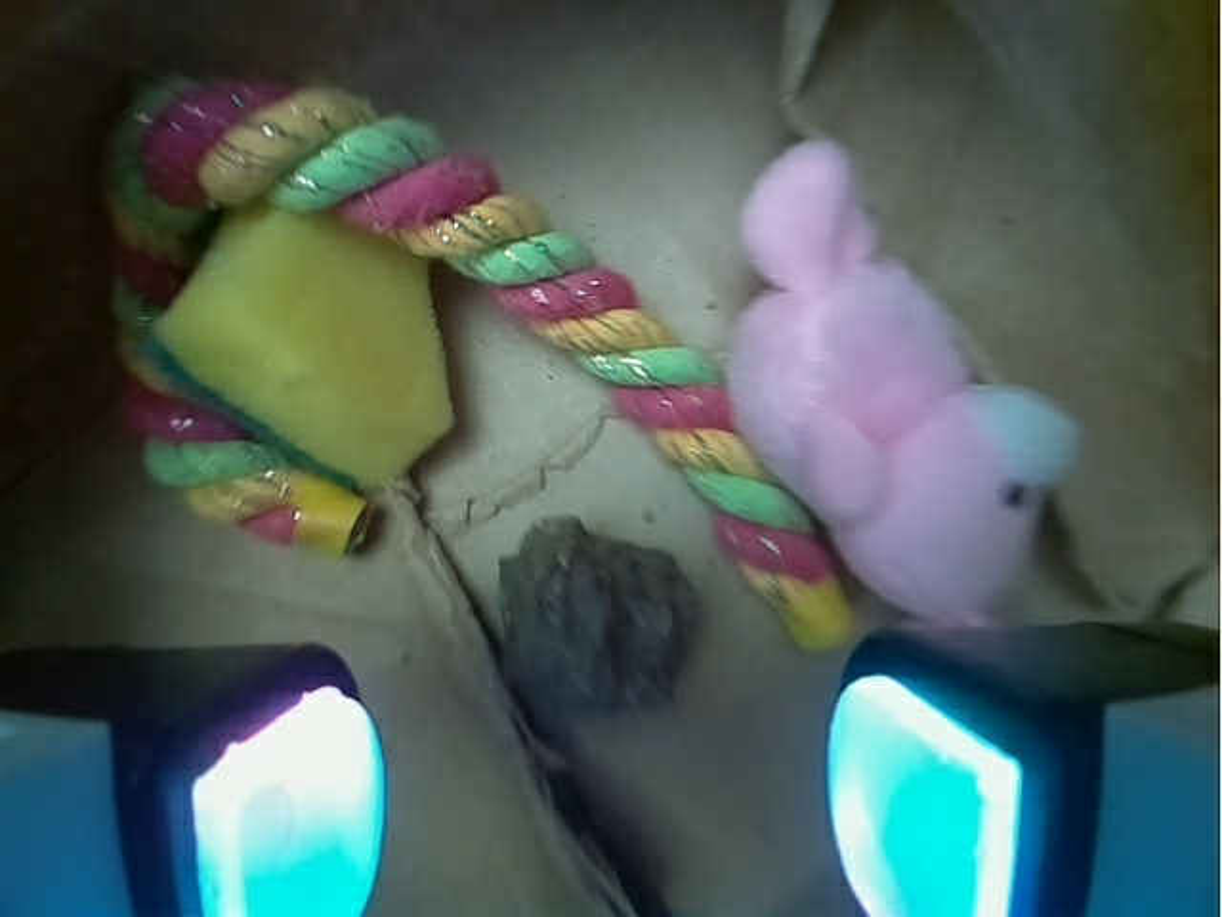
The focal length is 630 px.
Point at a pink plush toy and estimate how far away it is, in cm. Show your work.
Location: (927, 469)
Edge pixels: (745, 240), (1021, 564)
Size in pixels = √((1021 − 745)² + (564 − 240)²) = 426 px
Actual size ≈ 6.9 cm
Depth = focal length × actual size / size in pixels = 630 × 6.9 / 426 = 10.2 cm
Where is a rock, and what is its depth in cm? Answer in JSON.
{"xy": [600, 612], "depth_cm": 12.1}
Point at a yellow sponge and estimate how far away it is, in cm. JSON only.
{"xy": [302, 323], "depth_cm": 9.7}
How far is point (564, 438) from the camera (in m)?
0.134
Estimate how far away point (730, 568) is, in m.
0.131
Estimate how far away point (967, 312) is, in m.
0.125
